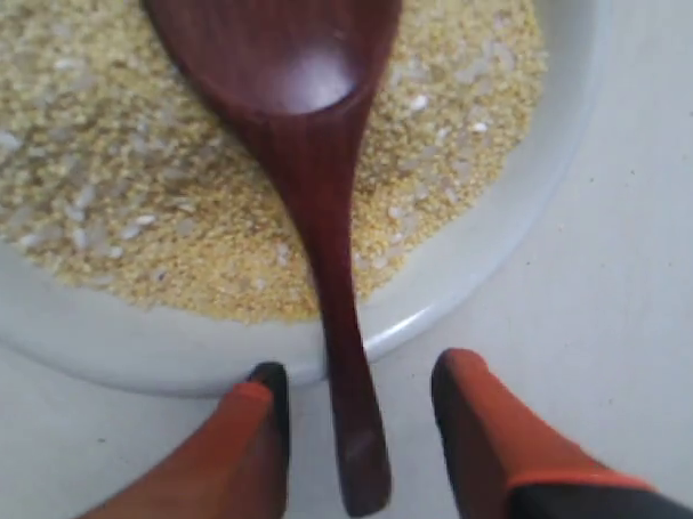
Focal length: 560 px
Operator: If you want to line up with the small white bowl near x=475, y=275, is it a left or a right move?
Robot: right
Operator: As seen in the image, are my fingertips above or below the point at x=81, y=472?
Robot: above
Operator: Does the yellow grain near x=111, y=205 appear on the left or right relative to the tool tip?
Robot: left
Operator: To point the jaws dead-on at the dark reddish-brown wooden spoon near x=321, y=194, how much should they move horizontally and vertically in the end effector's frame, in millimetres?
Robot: left: 9mm / up: 46mm
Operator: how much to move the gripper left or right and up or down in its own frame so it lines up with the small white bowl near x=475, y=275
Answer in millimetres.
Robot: right: 26mm / up: 22mm
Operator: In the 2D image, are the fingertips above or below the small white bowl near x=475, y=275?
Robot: below
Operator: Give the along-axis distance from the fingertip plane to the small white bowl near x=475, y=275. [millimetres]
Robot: around 21mm
